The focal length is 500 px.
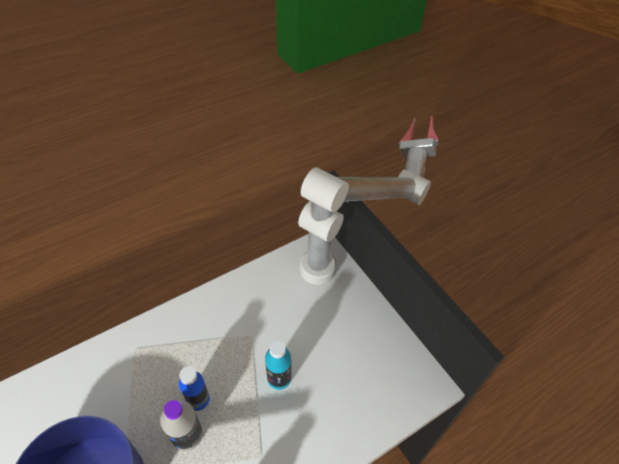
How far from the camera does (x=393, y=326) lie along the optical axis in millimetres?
1145

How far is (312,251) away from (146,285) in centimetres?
99.4

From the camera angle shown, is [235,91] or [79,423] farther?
[235,91]

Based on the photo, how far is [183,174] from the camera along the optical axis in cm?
226.1

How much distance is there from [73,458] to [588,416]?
152.9 cm

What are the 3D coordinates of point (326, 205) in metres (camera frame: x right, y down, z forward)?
(0.034, -0.053, 0.988)

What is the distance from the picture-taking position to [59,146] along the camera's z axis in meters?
2.355

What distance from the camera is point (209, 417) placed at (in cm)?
100.6

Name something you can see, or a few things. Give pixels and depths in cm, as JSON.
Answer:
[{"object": "bottle", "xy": [278, 365], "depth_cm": 96.1}]

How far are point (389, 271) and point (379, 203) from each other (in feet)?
3.598

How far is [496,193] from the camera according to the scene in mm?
2236

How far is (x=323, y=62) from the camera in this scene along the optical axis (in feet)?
9.198

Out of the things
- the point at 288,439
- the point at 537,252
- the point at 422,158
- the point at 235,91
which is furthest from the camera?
the point at 235,91

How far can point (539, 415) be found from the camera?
162.7cm

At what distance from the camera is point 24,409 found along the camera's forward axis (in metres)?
1.008

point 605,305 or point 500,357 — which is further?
point 605,305

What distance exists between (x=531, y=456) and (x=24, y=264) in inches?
75.76

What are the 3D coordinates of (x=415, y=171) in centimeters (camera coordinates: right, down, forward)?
(27.0, -15.4, 127.3)
